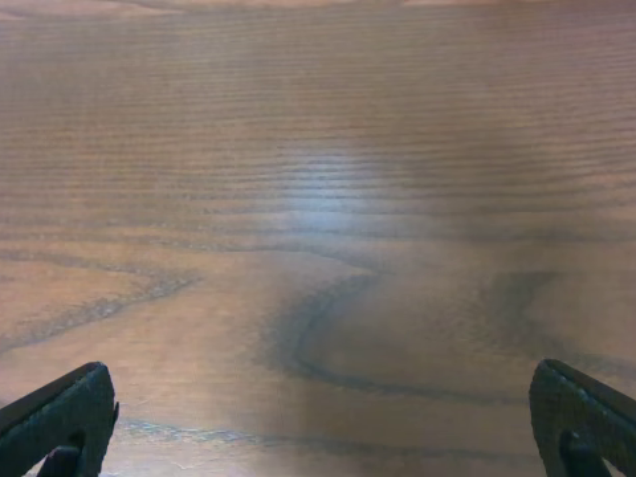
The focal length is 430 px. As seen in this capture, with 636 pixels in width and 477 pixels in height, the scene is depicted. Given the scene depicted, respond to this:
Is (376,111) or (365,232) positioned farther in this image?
(376,111)

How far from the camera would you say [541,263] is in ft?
0.637

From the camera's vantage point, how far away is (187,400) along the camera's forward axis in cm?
17.3

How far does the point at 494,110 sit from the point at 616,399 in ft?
0.628

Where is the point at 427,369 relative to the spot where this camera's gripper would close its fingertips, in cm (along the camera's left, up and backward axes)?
(-4.5, -1.9, -8.1)

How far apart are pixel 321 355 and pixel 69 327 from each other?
11.1cm

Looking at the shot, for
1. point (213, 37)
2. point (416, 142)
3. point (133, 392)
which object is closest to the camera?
point (133, 392)

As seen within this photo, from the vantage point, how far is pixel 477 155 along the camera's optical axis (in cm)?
22.0

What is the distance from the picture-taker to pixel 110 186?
0.217m

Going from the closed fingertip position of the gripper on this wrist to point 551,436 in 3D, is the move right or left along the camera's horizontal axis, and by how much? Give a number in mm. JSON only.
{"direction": "right", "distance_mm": 48}

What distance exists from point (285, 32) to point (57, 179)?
155 millimetres

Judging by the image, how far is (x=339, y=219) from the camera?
0.206 metres

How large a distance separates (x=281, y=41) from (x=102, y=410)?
0.229m

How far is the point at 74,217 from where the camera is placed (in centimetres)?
21.0

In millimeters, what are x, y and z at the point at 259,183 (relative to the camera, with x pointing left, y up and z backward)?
(30, 28, -216)

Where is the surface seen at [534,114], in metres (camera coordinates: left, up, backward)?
(-0.116, 0.067, -0.230)

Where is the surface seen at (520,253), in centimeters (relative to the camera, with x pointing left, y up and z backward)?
(-9.2, -0.7, -19.6)

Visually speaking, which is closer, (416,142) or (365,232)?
(365,232)

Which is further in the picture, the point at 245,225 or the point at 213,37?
the point at 213,37

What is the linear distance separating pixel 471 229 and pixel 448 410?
0.268ft

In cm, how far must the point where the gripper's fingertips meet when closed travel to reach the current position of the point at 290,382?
8.5

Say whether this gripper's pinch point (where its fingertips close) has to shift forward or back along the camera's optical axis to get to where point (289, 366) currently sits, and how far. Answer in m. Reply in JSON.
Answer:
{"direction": "forward", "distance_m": 0.083}

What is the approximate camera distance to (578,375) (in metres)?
0.083

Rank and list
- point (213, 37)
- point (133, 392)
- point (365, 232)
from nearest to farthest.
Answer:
1. point (133, 392)
2. point (365, 232)
3. point (213, 37)

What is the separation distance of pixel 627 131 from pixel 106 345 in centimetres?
27.6

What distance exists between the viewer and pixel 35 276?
0.197 m

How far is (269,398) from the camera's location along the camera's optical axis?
17.3 centimetres
